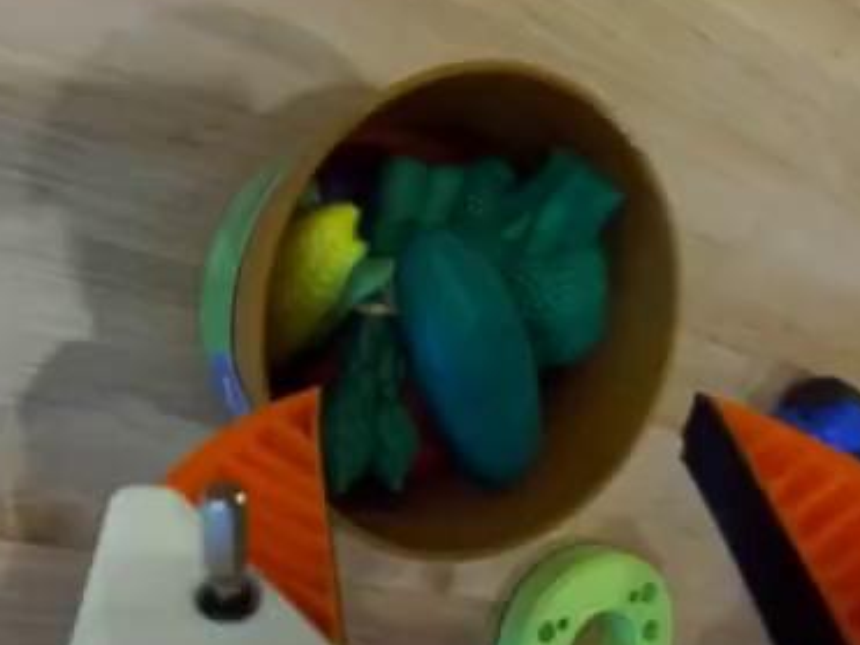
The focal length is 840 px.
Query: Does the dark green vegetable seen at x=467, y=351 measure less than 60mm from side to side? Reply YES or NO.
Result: YES
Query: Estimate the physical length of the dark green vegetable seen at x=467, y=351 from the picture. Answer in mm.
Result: 78
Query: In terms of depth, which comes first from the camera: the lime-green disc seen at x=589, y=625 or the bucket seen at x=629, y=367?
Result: bucket
